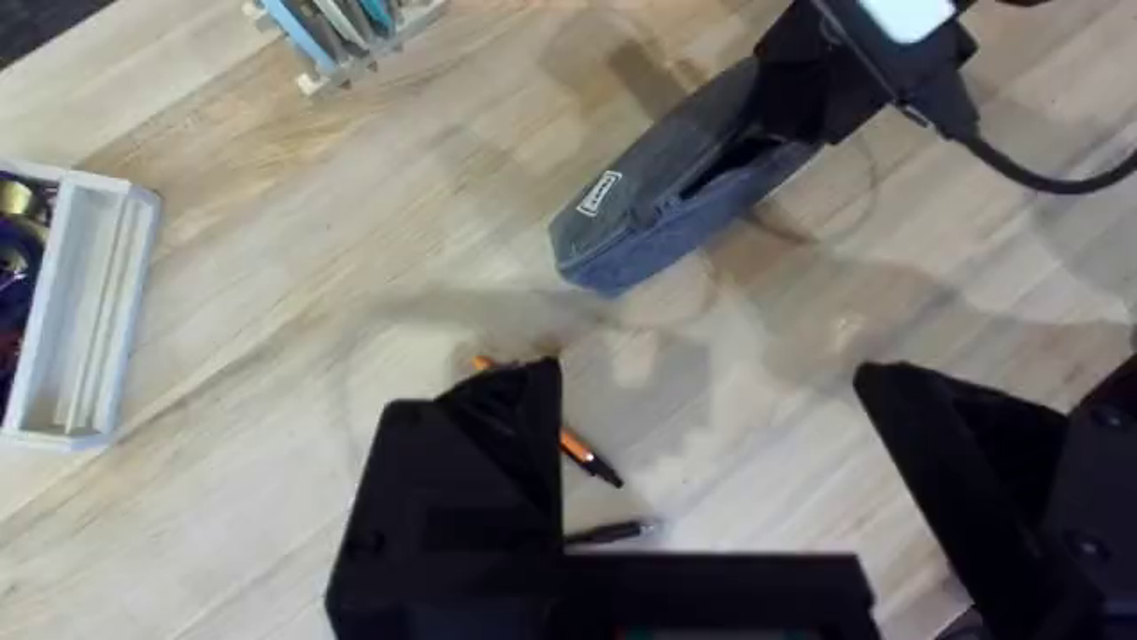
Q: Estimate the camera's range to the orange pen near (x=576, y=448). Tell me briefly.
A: 0.484 m.
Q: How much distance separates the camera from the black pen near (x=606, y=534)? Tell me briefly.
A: The depth is 0.487 m.
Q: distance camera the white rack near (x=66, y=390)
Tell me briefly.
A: 0.446 m.
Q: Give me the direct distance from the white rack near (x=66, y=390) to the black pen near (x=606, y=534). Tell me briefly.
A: About 0.394 m.
